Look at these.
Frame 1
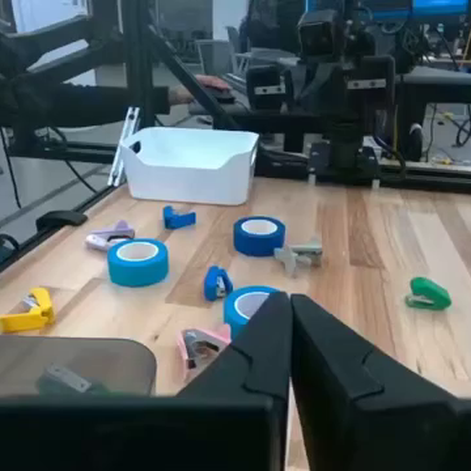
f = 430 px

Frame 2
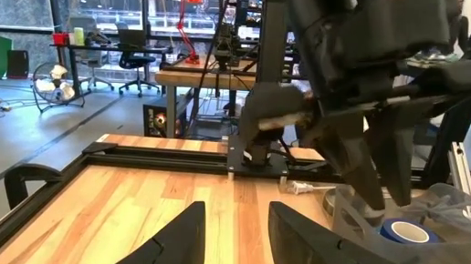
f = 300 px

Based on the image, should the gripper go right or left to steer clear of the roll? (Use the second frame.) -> left
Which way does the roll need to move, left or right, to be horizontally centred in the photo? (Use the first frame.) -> right
